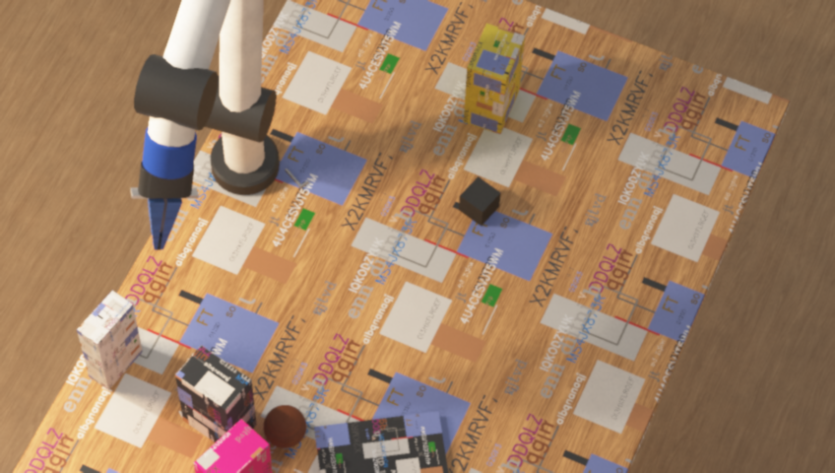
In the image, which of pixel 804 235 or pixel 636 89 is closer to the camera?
pixel 636 89

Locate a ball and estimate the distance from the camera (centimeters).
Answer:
[285, 426], 348.0 centimeters

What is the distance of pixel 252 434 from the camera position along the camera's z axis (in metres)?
3.37

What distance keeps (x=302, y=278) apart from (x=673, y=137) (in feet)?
2.20

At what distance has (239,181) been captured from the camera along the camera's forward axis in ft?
12.20

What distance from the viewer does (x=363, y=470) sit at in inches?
137.96

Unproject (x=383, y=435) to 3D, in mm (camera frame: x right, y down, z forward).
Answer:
(-53, 307, 3533)

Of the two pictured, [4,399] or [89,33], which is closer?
[4,399]

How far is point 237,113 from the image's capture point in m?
3.57

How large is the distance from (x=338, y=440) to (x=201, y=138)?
1.34m

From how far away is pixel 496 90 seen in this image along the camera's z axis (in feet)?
12.13

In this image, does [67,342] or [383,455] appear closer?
[383,455]

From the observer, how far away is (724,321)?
14.899ft

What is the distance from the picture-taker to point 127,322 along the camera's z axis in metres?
3.48

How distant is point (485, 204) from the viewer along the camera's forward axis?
12.114ft

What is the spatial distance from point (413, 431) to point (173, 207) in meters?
0.55

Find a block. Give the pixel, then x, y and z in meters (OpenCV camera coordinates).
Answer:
(480, 201), at (0.101, -0.057, 3.695)

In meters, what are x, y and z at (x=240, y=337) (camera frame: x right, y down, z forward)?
(-0.281, 0.160, 3.622)

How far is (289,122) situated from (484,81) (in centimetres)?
35.2
